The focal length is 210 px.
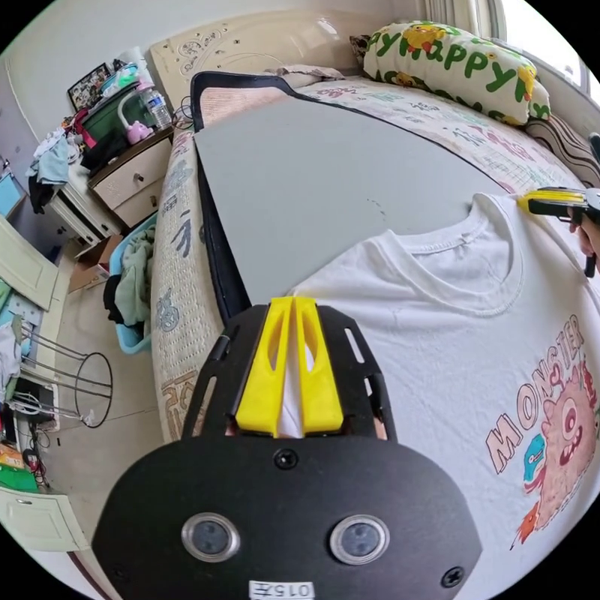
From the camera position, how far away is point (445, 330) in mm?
167

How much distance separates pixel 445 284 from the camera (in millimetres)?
186

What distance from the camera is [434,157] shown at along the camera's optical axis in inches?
12.12

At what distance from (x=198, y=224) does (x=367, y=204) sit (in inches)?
10.72

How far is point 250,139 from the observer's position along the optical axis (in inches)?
17.59

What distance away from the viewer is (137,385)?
699mm

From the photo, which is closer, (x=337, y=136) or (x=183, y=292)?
(x=183, y=292)

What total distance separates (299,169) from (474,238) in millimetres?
293

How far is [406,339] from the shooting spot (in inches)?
6.74

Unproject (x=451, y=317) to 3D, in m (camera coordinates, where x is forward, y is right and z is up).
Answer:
(0.171, 0.144, -0.018)

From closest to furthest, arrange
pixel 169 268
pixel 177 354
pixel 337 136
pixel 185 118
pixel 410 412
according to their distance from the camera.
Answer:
pixel 410 412 < pixel 177 354 < pixel 169 268 < pixel 337 136 < pixel 185 118

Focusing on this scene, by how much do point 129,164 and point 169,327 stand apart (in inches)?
45.59

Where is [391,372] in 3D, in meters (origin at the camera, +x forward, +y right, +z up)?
(0.161, 0.077, -0.060)

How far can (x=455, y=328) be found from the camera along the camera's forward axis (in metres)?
0.166

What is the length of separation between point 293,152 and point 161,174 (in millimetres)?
992

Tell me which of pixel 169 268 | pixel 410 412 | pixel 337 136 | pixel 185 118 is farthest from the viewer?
pixel 185 118

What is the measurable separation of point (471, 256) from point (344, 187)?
0.652 ft

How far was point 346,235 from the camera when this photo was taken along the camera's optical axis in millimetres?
238

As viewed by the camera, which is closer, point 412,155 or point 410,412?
point 410,412

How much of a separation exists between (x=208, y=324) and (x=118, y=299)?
0.512 meters

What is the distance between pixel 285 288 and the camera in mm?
217

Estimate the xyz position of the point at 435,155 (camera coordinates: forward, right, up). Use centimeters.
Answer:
(31.1, 27.6, 28.4)

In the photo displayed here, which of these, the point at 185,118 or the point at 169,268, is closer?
the point at 169,268
